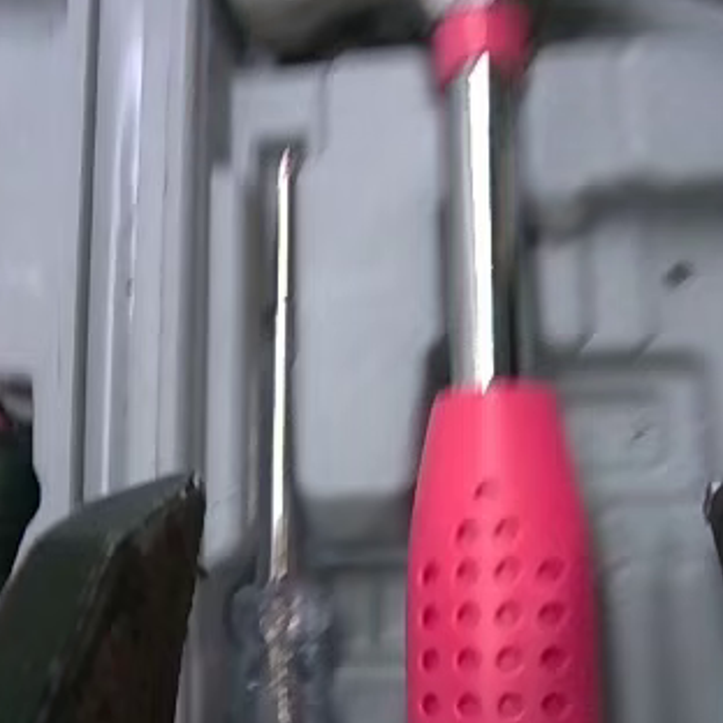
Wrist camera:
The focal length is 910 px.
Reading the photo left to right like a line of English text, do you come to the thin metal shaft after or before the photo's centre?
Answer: after
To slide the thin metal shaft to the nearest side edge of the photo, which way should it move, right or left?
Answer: right
